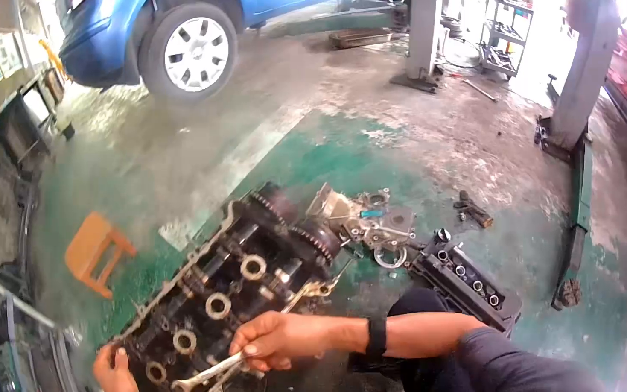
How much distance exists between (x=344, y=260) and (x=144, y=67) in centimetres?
125.3

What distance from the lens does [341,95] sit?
1655 mm

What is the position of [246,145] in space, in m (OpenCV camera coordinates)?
(-0.374, -0.277, 1.399)

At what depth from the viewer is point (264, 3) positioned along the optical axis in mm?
1180

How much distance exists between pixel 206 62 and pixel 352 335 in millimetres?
1310

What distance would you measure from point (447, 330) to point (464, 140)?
4.146ft

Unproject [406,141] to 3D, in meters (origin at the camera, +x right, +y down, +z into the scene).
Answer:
(0.489, -0.282, 1.300)

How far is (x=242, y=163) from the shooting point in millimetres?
1310

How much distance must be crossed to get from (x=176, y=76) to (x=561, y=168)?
219.8 centimetres

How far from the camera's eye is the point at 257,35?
144.9 cm

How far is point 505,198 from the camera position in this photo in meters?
1.007

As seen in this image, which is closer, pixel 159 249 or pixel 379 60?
pixel 159 249

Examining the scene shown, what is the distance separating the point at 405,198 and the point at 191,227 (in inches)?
37.75

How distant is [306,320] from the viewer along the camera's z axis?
30.2 centimetres

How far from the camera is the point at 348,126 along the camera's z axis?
4.694 ft

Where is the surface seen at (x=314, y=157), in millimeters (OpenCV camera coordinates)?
(6, -192, 1300)

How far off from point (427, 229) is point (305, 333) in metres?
0.846

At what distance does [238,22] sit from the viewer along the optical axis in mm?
1287

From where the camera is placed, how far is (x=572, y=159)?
1038 mm
